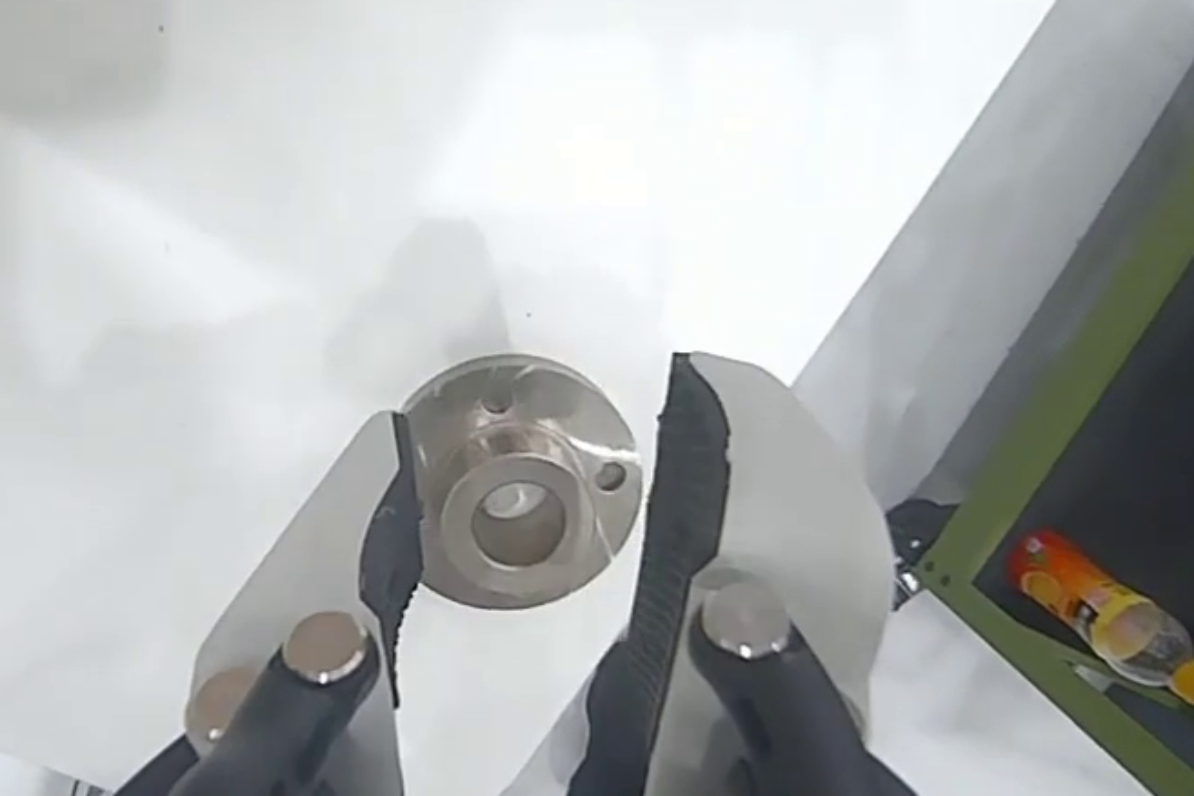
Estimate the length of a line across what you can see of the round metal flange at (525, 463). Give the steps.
Actual size ≈ 5.0 cm
Opposite edges: (515, 355), (539, 603)
Size in the image = sqrt((539 - 515)^2 + (603 - 355)^2) = 249 px
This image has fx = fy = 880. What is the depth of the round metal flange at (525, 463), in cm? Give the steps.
Distance from the camera = focal length * actual size / size in the image = 880 * 5.0 / 249 = 17.7 cm
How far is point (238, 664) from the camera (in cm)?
8.9
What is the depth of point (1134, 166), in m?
0.813
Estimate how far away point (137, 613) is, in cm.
19.0
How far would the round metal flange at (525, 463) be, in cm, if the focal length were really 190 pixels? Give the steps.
Distance from the camera = focal length * actual size / size in the image = 190 * 5.0 / 249 = 3.8 cm
